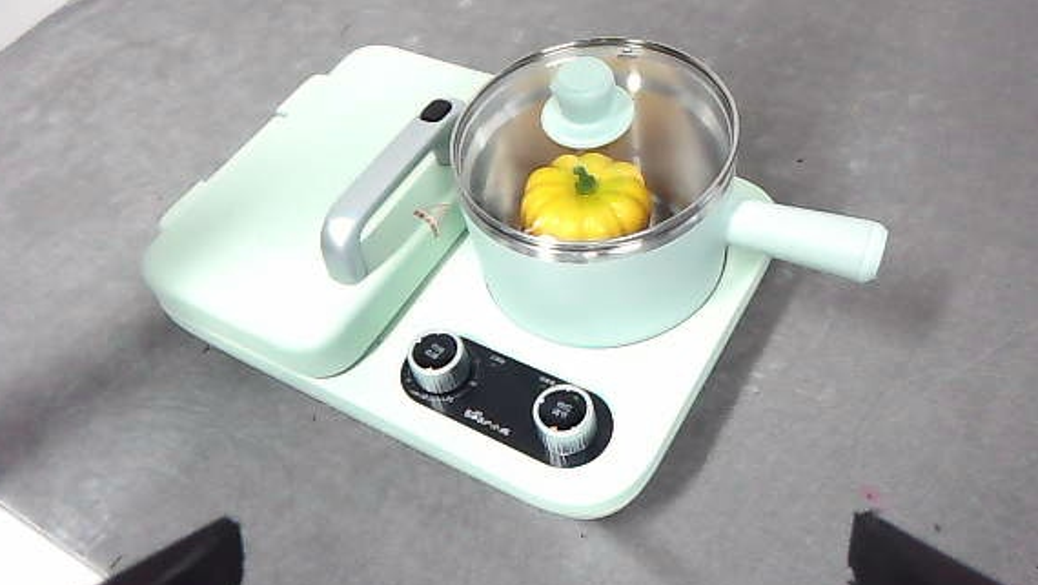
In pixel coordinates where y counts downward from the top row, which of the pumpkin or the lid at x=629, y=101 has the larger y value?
the pumpkin
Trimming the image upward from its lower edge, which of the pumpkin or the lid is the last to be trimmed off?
the lid
